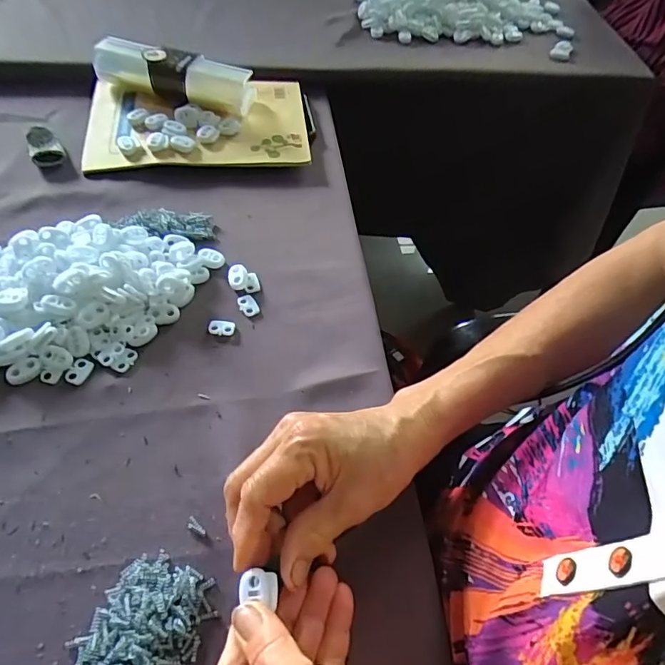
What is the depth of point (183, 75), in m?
0.468
